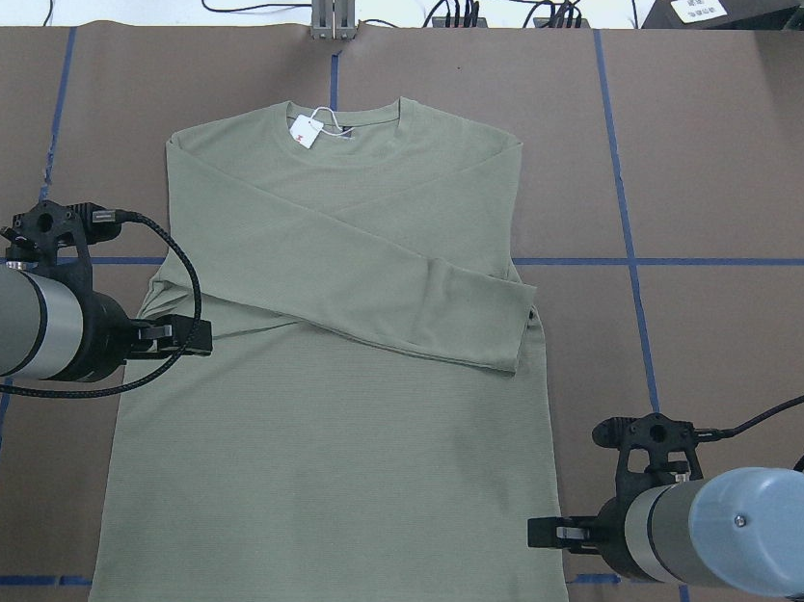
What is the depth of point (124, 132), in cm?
97.2
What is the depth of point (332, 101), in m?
0.990
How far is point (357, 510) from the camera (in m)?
0.786
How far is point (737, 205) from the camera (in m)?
0.935
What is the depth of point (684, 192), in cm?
94.0
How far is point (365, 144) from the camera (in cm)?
96.0
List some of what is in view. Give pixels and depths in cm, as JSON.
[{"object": "aluminium frame post", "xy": [333, 17], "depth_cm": 99.1}]
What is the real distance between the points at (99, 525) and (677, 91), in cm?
99.7
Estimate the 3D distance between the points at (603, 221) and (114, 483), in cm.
72.2
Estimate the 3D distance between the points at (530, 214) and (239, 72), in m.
0.482
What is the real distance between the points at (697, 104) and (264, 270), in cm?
68.4
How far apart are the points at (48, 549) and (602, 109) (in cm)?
94.2
